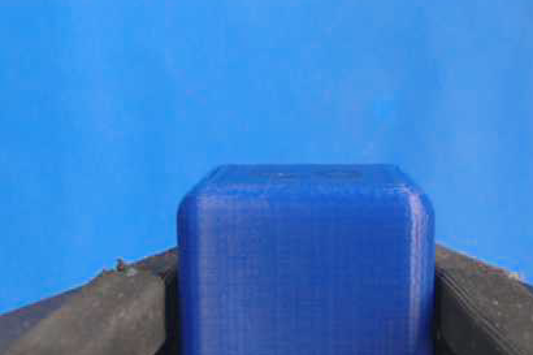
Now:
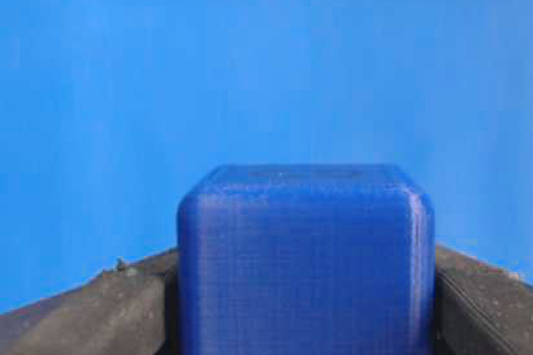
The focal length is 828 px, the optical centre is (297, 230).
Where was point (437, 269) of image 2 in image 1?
on the gripper
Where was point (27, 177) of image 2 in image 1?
[26, 93]
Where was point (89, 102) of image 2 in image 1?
[85, 12]
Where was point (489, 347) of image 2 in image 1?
on the gripper
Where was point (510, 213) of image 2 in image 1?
[524, 127]
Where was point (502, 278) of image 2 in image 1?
on the gripper
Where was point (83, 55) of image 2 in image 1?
out of view
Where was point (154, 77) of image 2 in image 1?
out of view
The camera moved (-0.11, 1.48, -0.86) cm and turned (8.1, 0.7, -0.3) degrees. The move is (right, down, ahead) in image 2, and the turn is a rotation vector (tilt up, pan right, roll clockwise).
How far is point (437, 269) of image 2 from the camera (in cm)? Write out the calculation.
Match in image 1: it moves with the camera, so can't triangulate
Depth by eye ≈ 14.0 cm
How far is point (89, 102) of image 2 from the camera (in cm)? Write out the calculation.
Match in image 1: (85, 12)
Lens distortion: small
Without the rotation = (85, 12) rotated by (-8.1, -0.7, 0.3) degrees = (81, 132)
Shift in y = 132 − 102 = 30 px
Pixels from centre = 132 − 230 = -98 px
Depth = (focal length × move down − pixels from centre × move ahead) ÷ shift = (828 × 1.48 − (-98) × (-0.86)) ÷ 30 = (1225.44 − 84.28) ÷ 30 = 1141.16 ÷ 30 = 38.0 cm
